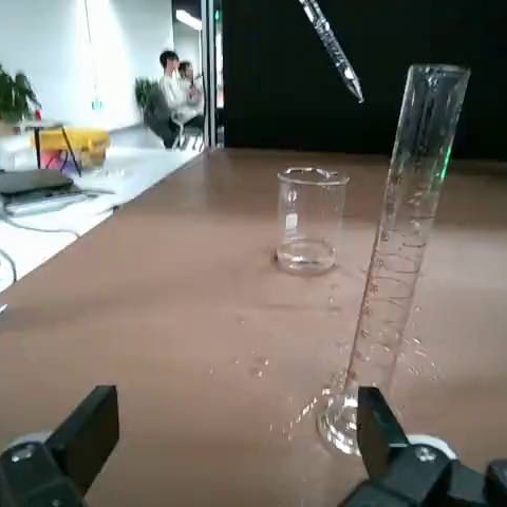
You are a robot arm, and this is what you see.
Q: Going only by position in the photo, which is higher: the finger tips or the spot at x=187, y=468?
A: the finger tips
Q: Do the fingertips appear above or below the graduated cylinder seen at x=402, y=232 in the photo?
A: below
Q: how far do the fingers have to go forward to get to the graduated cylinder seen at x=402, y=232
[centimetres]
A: 6.9
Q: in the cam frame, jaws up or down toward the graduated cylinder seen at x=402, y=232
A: up
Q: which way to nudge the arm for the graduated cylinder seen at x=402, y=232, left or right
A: right
